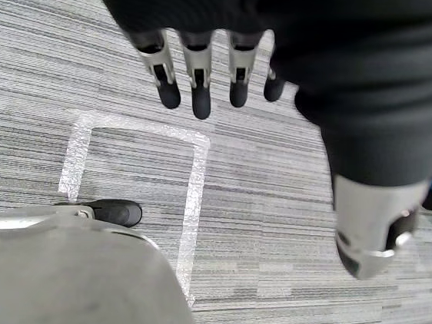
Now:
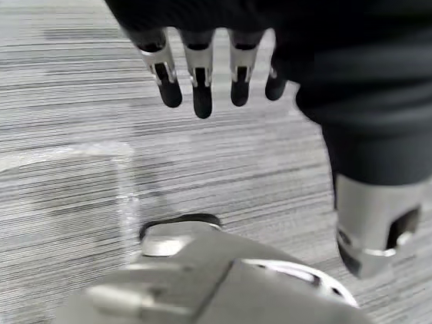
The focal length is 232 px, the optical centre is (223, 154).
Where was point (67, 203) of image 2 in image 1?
[148, 172]
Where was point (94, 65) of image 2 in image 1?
hidden
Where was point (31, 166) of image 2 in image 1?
[127, 131]
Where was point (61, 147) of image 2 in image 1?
[155, 122]
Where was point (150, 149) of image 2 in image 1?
[223, 147]
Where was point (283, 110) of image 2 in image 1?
hidden
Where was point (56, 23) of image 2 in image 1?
hidden
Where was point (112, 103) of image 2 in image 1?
hidden
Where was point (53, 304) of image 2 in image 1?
hidden
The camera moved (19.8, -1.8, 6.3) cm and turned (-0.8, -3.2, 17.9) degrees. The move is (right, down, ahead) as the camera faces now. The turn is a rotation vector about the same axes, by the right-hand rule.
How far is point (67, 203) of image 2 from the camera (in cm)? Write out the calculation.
Match in image 1: (148, 172)
Lens distortion: small
Without the rotation = (148, 172) rotated by (0.8, 3.2, -17.9) degrees = (170, 188)
Shift in x = 170 − 67 = 103 px
Pixels from centre = 170 − 223 = -53 px
Depth = (focal length × move right − pixels from centre × move ahead) / shift = (232 × 19.8 − (-53) × 6.3) / 103 = (4593.6 − (-333.9)) / 103 = 4927.5 / 103 = 47.8 cm
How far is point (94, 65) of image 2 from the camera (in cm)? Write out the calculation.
Match in image 1: hidden, so can't triangulate
Estimated depth ≈ 54.4 cm
